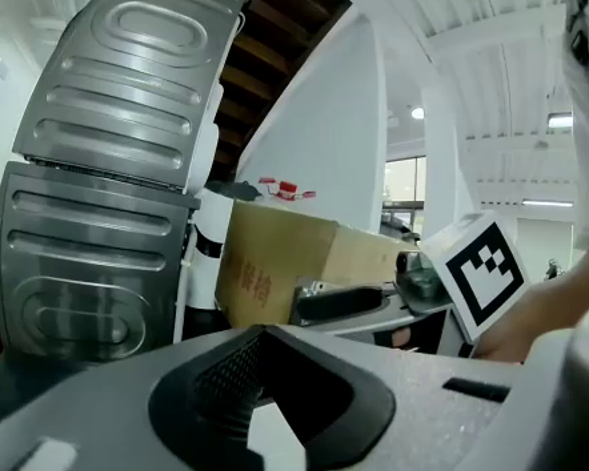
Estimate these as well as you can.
The surface at (177, 304) and the surface at (151, 293) sit about 0.085 m from each other.
The image puts the surface at (119, 218) at a depth of 0.372 m.
Of the surface at (101, 281) and the surface at (177, 304), the one sitting further away is the surface at (177, 304).
The image puts the surface at (247, 123) at a depth of 1.658 m.
The distance from the camera to the surface at (111, 345) is 0.358 m.
The camera is separated from the surface at (357, 204) by 1.036 m.
